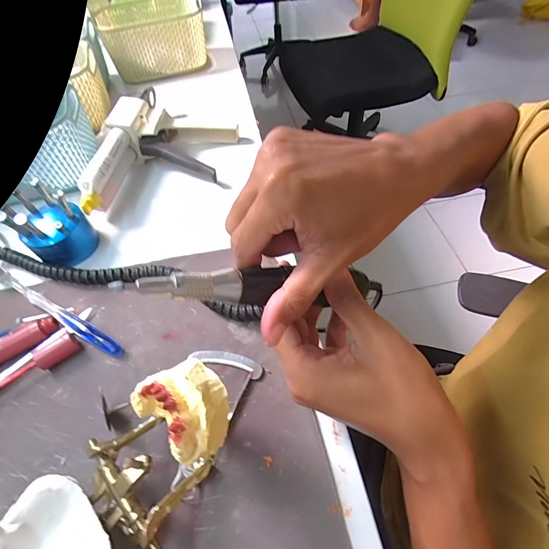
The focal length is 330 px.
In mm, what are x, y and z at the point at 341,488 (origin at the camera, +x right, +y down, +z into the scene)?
(44, 140, 213)

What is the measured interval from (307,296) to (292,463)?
124 millimetres

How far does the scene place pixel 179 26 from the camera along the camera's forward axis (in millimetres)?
501

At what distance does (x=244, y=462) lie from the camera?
222 mm

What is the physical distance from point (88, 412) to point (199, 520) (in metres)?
0.115

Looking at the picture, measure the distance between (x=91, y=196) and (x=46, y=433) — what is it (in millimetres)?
219

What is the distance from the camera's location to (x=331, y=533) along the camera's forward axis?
197 mm

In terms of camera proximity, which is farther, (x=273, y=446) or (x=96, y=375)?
(x=96, y=375)

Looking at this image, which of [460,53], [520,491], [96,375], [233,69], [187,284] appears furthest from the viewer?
[460,53]

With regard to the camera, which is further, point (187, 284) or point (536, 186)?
point (536, 186)

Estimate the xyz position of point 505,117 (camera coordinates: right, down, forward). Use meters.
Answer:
(0.208, -0.141, 0.294)

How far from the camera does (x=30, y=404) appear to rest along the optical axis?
9.97 inches

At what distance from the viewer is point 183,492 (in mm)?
198

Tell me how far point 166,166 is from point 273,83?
2132 mm

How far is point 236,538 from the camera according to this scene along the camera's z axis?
0.200 meters

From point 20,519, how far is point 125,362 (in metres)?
0.110

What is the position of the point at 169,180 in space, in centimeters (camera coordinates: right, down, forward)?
(-12.9, -11.6, 40.1)

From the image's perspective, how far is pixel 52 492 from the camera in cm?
18.6

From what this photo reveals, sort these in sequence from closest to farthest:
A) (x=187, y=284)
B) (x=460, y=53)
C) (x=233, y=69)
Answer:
(x=187, y=284)
(x=233, y=69)
(x=460, y=53)

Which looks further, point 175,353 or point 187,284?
point 175,353

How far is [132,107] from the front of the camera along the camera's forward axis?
39.4 cm

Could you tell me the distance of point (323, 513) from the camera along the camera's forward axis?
0.202m

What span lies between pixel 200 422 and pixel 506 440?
0.716ft
